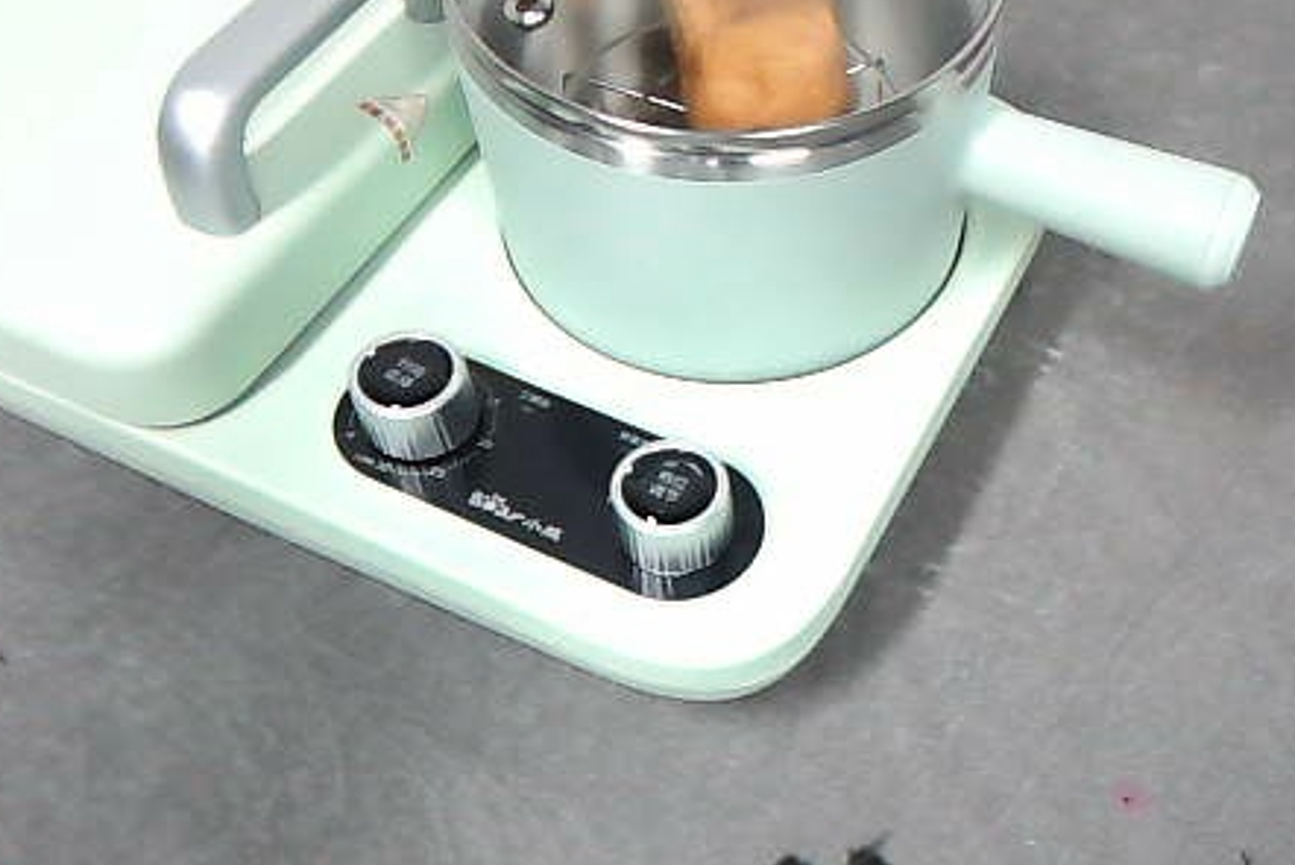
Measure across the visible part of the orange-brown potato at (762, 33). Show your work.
Real span ≈ 4.5 cm
Edges: (676, 44), (836, 24)
Span in pixels = √((836 - 676)² + (44 - 24)²) = 161 px
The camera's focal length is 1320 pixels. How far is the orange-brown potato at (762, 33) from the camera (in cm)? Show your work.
Depth = focal length · real span / span in pixels = 1320 · 4.5 / 161 = 36.9 cm
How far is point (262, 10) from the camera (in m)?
0.378
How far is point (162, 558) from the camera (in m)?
0.428
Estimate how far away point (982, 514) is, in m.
0.448
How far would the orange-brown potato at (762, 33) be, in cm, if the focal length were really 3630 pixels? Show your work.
Depth = focal length · real span / span in pixels = 3630 · 4.5 / 161 = 101.5 cm
